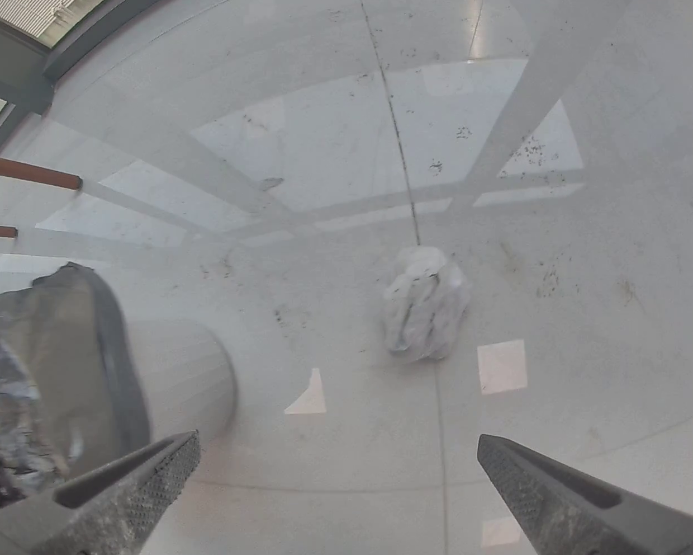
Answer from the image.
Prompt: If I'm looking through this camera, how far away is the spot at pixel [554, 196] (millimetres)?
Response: 249 mm

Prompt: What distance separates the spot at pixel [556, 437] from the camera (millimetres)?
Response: 241 mm

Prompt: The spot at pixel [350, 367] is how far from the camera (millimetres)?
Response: 290 mm

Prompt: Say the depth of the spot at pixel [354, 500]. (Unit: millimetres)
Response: 285 mm

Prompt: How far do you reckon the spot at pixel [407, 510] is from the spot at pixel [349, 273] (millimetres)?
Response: 285 mm

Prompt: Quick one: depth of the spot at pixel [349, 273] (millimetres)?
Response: 293 mm

